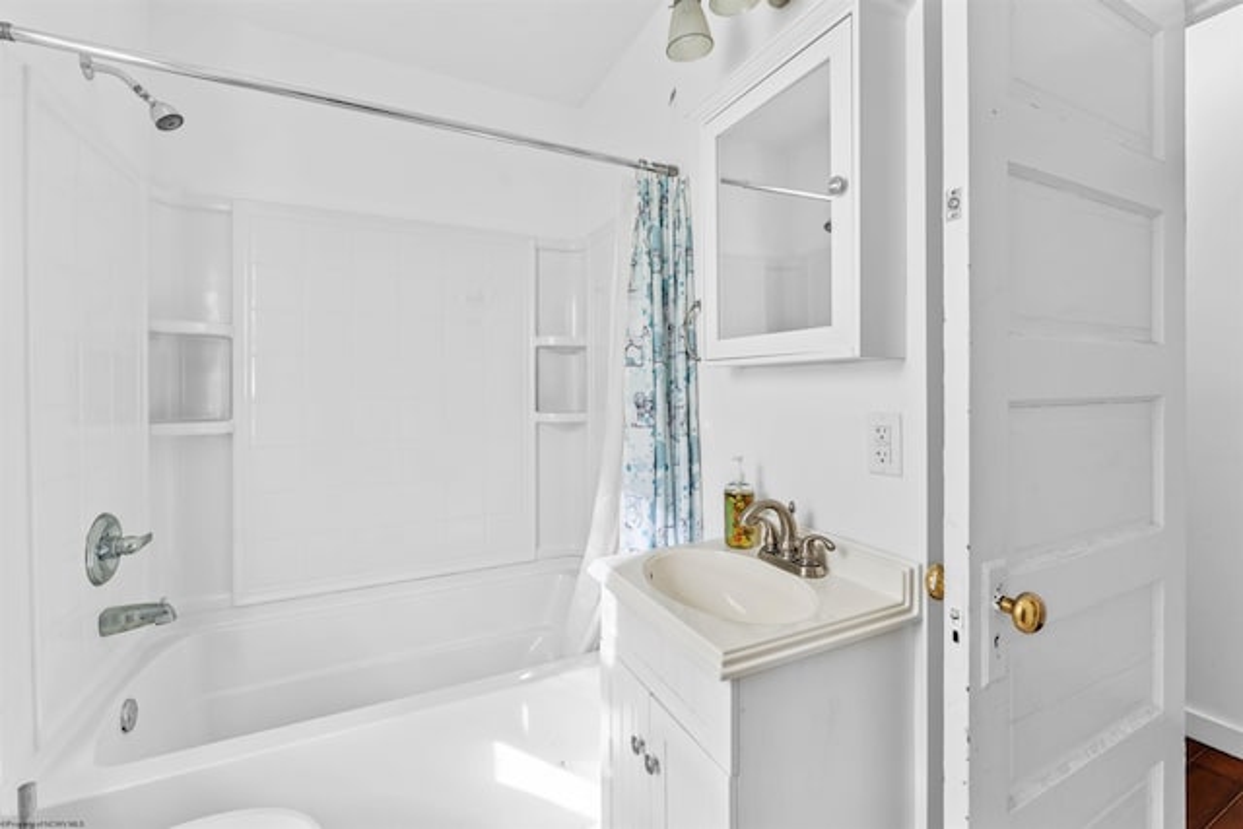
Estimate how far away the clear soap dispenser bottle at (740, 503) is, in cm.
135.5
